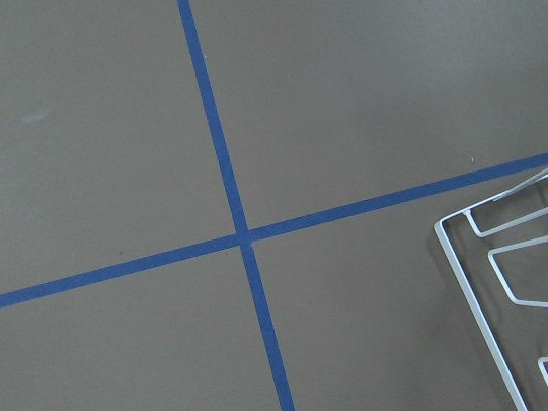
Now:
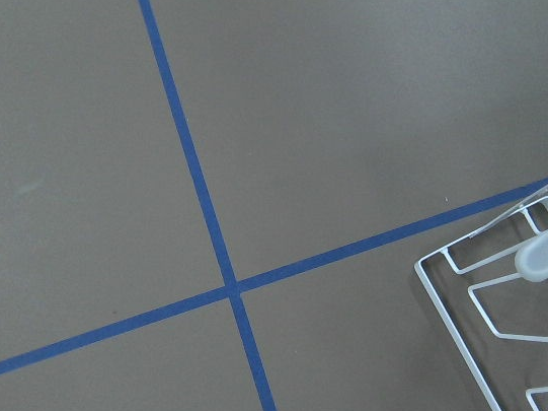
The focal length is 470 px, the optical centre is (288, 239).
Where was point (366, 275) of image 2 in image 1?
[383, 232]
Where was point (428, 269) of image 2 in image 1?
[448, 230]
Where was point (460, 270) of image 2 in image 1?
[481, 233]
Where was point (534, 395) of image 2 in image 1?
[546, 363]
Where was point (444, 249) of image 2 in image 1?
[466, 210]
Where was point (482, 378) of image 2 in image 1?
[495, 343]
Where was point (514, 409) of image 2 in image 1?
[524, 377]
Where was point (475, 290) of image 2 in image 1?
[495, 254]
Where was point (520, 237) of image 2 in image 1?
[545, 204]
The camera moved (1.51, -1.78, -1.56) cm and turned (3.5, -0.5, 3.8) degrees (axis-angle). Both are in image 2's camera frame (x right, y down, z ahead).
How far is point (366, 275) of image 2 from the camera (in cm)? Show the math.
In image 1: (383, 232)
Lens distortion: small
Corrected for the turn = (383, 232) rotated by (-3.5, 0.5, -3.8) degrees = (388, 254)
Parallax in x = 388 - 366 = 22 px
Pixels from centre = 388 - 288 = 100 px
Depth = (focal length · move right - pixels from centre · move ahead) / parallax = (470 · 1.51 - 100 · (-1.56)) / 22 = (709.7 - (-156)) / 22 = 865.7 / 22 = 39.4 cm
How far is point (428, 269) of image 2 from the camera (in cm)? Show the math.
In image 1: (448, 230)
Lens distortion: small
Corrected for the turn = (448, 230) rotated by (-3.5, 0.5, -3.8) degrees = (453, 248)
Parallax in x = 453 - 428 = 25 px
Pixels from centre = 453 - 288 = 165 px
Depth = (focal length · move right - pixels from centre · move ahead) / parallax = (470 · 1.51 - 165 · (-1.56)) / 25 = (709.7 - (-257.4)) / 25 = 967.1 / 25 = 38.7 cm
